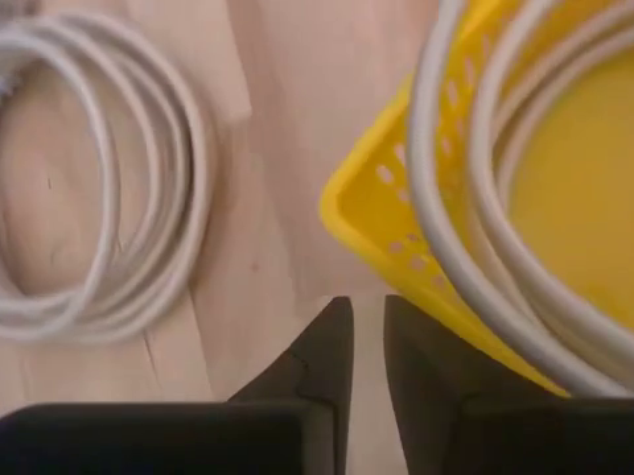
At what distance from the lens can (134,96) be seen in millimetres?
172

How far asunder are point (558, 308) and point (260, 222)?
0.372 feet

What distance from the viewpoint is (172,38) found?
189mm

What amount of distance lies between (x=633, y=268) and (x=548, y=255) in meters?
0.025

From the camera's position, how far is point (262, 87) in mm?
176

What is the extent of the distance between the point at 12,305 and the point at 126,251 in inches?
2.21

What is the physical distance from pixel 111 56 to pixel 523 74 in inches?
6.27

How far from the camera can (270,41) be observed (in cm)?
17.5

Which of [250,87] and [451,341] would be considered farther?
[250,87]

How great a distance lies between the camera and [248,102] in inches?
6.96

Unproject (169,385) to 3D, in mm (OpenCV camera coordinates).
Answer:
(-62, 63, 182)

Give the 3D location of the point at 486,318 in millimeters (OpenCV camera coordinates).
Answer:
(33, 16, 82)

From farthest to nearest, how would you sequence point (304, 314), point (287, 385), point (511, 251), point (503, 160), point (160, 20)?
point (160, 20) > point (304, 314) > point (503, 160) > point (511, 251) > point (287, 385)

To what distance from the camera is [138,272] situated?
0.576 feet

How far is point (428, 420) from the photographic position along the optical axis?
2.84 inches

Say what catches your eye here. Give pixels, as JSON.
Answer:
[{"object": "yellow perforated plastic basket", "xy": [366, 223]}, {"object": "cream coiled cable", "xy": [56, 198]}]

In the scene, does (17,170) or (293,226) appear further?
(17,170)

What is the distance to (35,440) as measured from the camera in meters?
0.035
